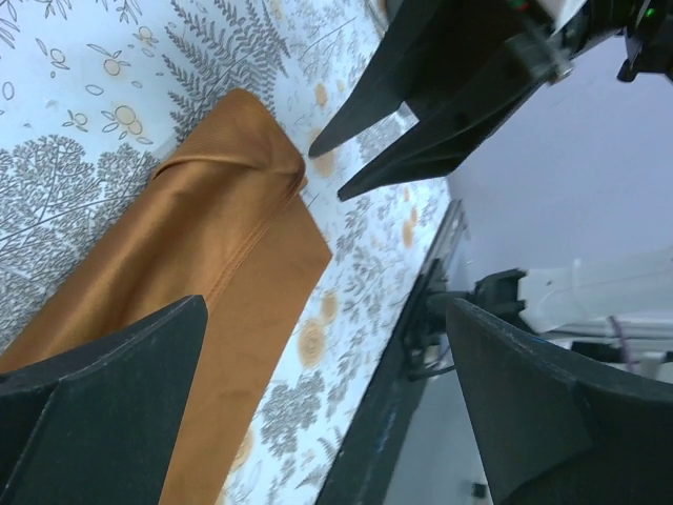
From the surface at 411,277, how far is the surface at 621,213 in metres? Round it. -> 0.41 metres or so.
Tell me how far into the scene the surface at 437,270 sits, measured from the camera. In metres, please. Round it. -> Looks like 0.65 metres.
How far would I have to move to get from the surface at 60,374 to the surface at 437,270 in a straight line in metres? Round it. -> Looks like 0.62 metres.
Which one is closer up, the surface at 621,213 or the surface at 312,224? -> the surface at 312,224
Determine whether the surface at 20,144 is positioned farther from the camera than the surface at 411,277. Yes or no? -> No
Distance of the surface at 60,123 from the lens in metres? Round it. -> Somewhere near 0.19 metres.
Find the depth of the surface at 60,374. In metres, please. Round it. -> Approximately 0.08 metres.
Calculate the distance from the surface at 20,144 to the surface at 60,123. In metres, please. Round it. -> Estimated: 0.02 metres.
